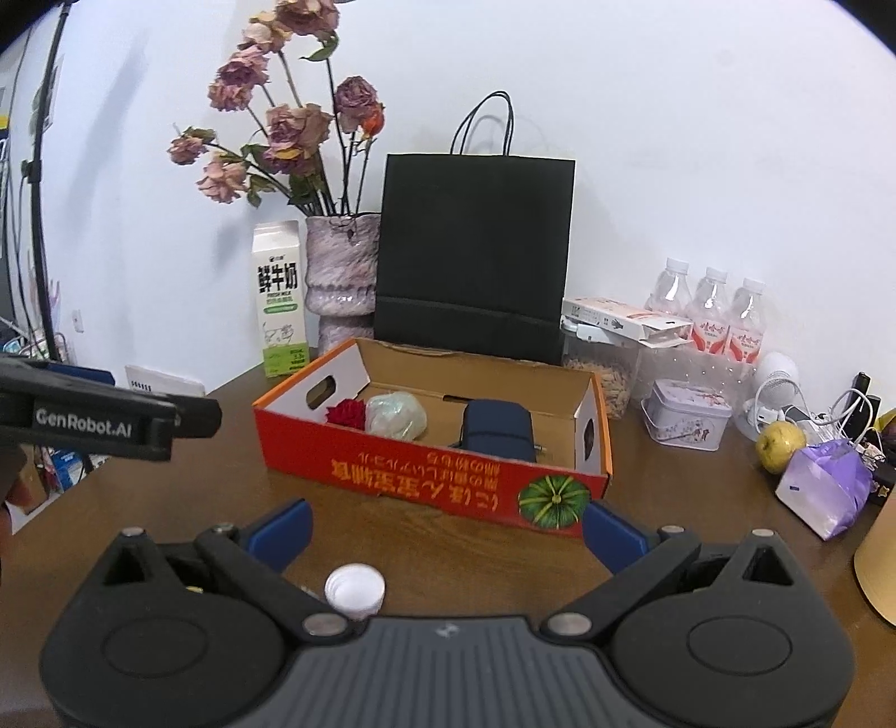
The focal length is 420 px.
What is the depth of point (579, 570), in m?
0.307
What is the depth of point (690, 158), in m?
0.441
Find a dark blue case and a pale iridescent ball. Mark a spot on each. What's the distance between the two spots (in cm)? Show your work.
Dark blue case: pixel (497, 429), depth ≈ 40.5 cm
Pale iridescent ball: pixel (395, 415), depth ≈ 41.9 cm
Gap across the image ≈ 10.2 cm
Depth gap = 41.9 - 40.5 = 1.4 cm
Total distance = √(gap across the image² + depth gap²) = √(10.2² + 1.4²) = 10.3 cm
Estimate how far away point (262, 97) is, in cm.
57.5
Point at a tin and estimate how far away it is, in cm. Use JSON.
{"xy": [686, 415], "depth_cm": 46.4}
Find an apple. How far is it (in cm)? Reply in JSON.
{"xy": [782, 446], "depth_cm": 39.3}
